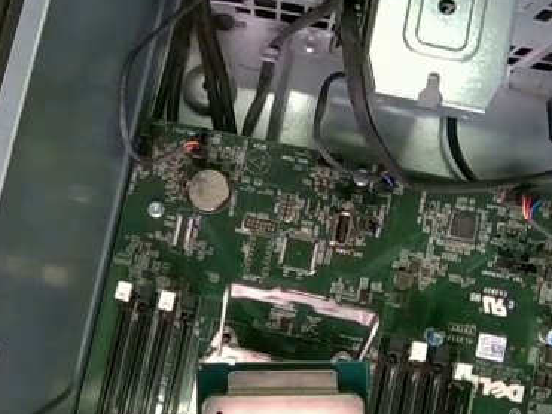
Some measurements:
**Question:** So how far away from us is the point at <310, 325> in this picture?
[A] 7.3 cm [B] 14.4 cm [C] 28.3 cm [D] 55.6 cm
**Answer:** C

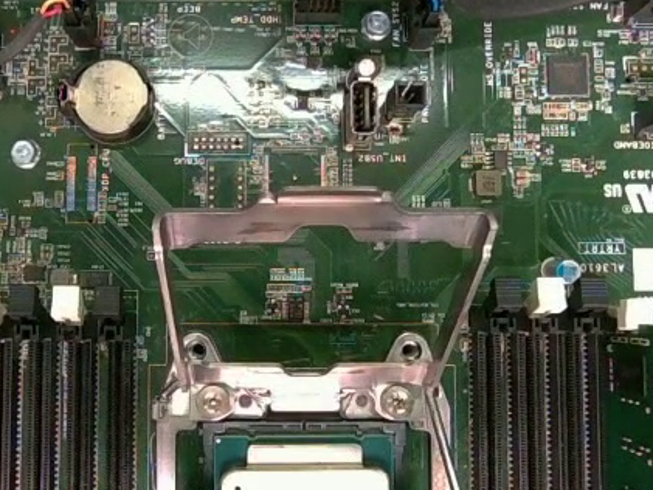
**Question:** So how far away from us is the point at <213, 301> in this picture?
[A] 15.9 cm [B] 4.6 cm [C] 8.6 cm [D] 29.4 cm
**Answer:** A

